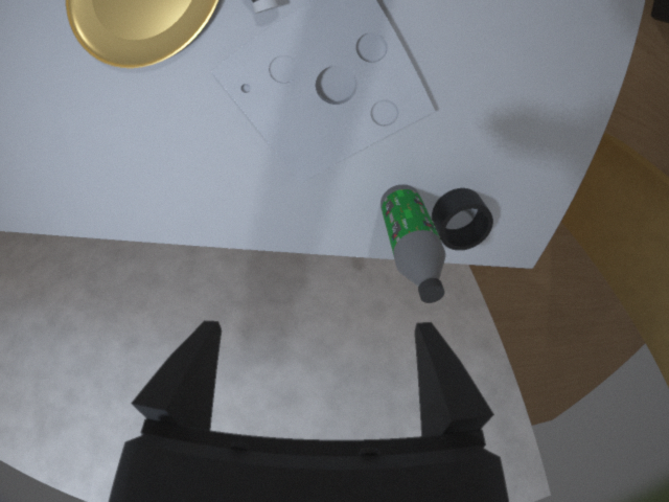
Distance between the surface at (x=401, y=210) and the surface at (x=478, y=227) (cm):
17.2 cm
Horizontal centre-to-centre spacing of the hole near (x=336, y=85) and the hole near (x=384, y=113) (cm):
7.4 cm
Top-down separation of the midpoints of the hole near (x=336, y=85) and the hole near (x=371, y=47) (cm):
6.6 cm
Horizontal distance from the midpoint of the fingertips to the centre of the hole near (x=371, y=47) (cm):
9.1 cm
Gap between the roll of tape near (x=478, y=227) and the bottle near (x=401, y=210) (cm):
2.5 cm
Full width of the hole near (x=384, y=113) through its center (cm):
3.8 cm
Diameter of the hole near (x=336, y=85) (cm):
5.2 cm
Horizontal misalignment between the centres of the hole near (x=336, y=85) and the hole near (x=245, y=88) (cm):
11.5 cm
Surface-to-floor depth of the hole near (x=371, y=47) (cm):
0.8 cm
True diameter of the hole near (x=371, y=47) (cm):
3.9 cm
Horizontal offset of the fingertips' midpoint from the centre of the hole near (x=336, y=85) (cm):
2.6 cm
